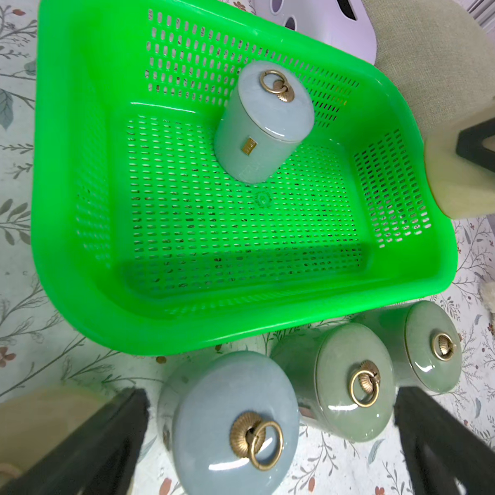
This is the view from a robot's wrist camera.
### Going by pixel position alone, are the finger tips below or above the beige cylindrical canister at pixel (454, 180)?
below

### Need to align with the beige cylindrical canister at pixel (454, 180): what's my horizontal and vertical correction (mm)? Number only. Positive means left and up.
-132, 35

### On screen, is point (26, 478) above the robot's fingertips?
no

